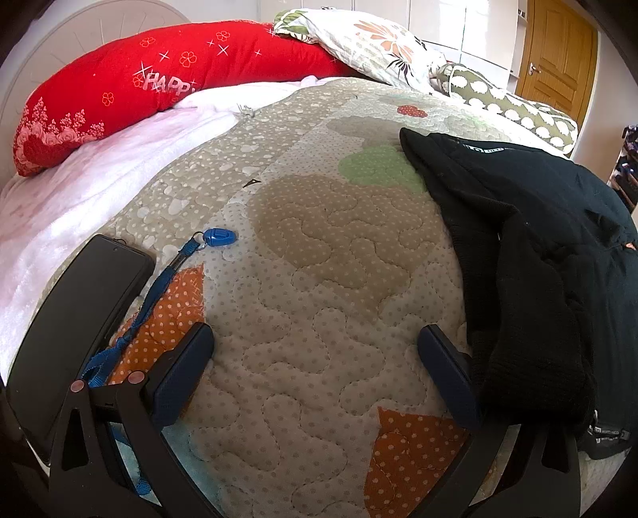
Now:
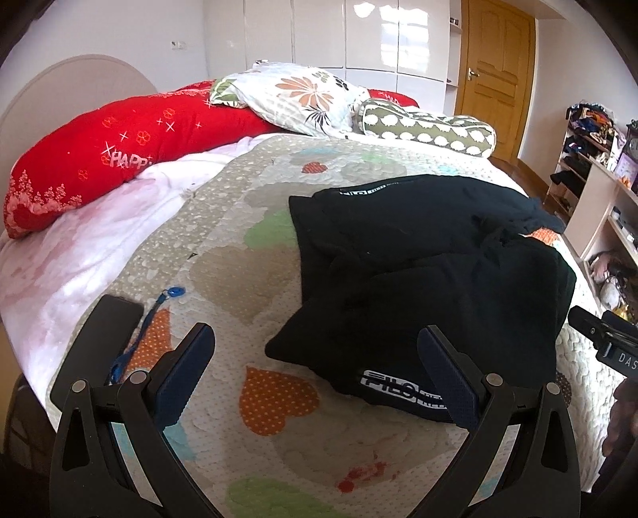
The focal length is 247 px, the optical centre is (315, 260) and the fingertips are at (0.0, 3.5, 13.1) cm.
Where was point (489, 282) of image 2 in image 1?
[617, 288]
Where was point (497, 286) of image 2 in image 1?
[622, 294]
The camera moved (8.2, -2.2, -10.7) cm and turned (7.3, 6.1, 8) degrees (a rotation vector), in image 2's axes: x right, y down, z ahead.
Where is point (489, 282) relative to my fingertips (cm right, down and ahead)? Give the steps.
Same point in image 1: (617, 288)
Lens distortion: too large to triangulate
Estimated depth ≈ 21.3 cm
Right of the camera ≈ 18.3 cm
Down from the camera ≈ 2.3 cm
Offset = (right, down, depth) - fingertips = (18.3, 2.3, 21.3) - (0.0, 3.5, 13.1) = (18.3, -1.2, 8.2) cm
Between the fingers? no
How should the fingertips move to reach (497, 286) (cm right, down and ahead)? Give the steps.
Same point in image 1: (622, 294)
Lens distortion: too large to triangulate
Estimated depth ≈ 20.8 cm
Right of the camera ≈ 19.2 cm
Down from the camera ≈ 2.8 cm
Offset = (right, down, depth) - fingertips = (19.2, 2.8, 20.8) - (0.0, 3.5, 13.1) = (19.2, -0.7, 7.7) cm
Between the fingers? no
